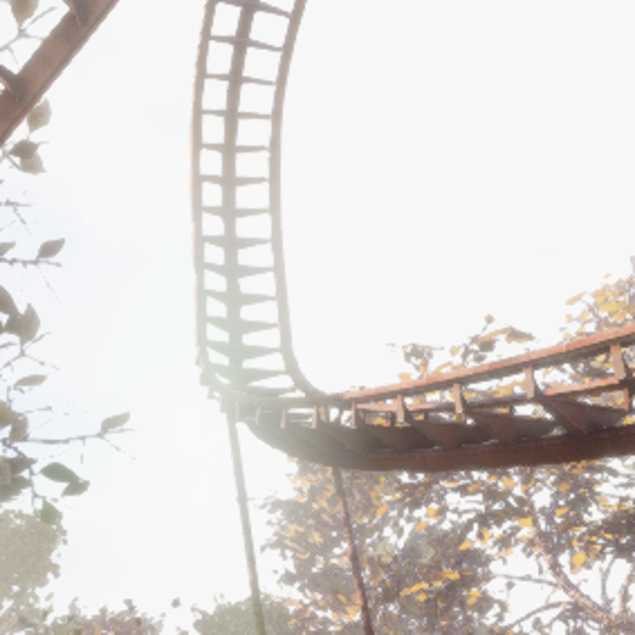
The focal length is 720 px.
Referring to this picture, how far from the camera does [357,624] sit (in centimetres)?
6025

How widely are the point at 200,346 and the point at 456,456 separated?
7709 millimetres

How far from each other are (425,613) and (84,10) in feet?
200

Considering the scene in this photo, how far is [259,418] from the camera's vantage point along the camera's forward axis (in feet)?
41.5

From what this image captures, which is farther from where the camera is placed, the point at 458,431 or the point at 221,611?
the point at 221,611

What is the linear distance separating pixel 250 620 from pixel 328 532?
37.7ft

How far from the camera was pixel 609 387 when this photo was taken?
1007 cm

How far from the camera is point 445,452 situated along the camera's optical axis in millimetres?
10393

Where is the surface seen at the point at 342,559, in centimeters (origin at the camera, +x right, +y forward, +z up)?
(240, 7361, -2561)

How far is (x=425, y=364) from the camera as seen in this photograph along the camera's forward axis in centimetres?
3718

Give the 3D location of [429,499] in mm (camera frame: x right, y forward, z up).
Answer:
(6337, 42940, -10974)

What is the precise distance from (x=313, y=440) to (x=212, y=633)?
186 feet

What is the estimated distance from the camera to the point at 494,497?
1620 inches

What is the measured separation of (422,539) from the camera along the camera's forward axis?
70.8 m

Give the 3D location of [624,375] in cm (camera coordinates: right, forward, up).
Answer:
(297, 786, -68)

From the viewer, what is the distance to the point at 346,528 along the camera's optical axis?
13.5 m

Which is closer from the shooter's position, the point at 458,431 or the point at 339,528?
the point at 458,431

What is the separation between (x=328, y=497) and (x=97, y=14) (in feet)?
210

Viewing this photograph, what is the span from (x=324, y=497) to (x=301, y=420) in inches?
2330

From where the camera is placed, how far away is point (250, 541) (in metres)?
12.3
